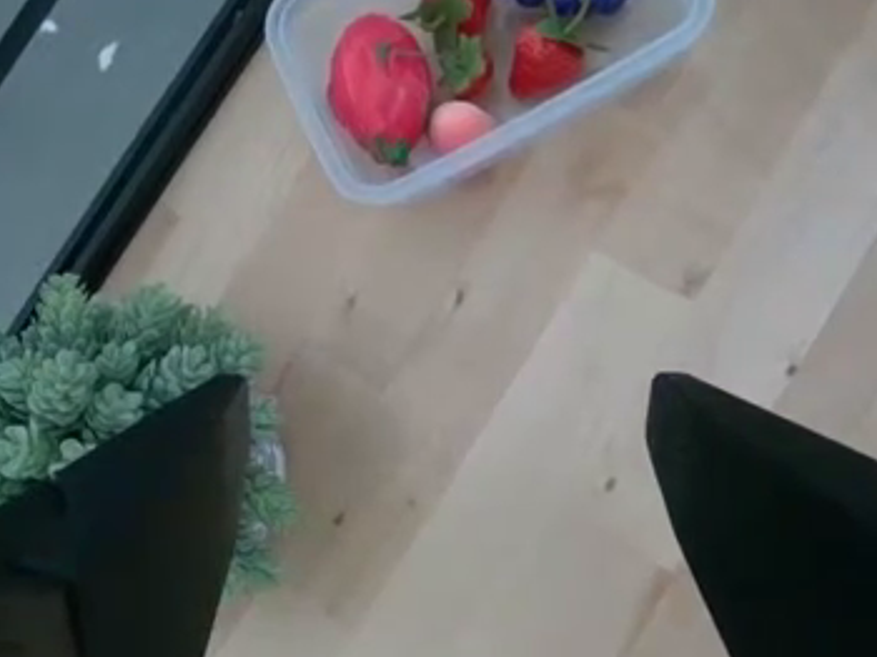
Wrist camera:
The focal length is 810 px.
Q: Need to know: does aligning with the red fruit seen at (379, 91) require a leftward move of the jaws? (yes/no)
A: yes
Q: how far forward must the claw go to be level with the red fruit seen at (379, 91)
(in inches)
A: 10.3 inches
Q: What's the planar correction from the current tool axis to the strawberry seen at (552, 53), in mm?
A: 62 millimeters to the right, 26 millimeters up
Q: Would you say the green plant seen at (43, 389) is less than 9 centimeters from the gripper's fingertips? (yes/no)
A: no
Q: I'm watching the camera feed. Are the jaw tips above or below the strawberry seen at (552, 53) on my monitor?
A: below
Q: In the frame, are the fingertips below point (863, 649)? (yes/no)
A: no
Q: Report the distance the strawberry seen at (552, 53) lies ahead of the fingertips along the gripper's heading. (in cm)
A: 26.2 centimeters
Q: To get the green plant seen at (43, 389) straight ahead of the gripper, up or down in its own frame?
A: down
